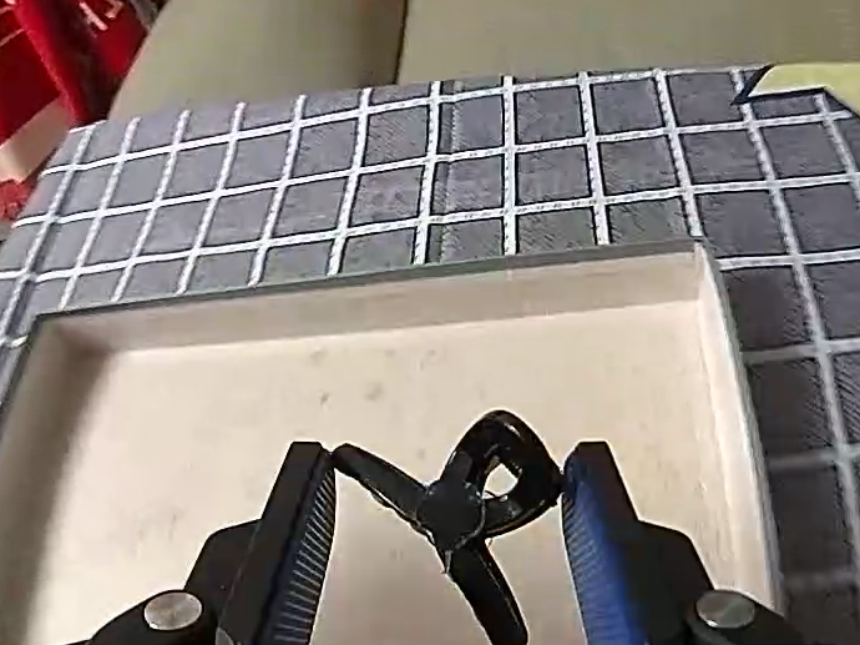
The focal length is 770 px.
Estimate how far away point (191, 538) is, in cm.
26.5
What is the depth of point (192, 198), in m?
0.400
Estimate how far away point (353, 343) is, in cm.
30.6
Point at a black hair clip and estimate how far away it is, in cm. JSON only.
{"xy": [454, 512], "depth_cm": 11.7}
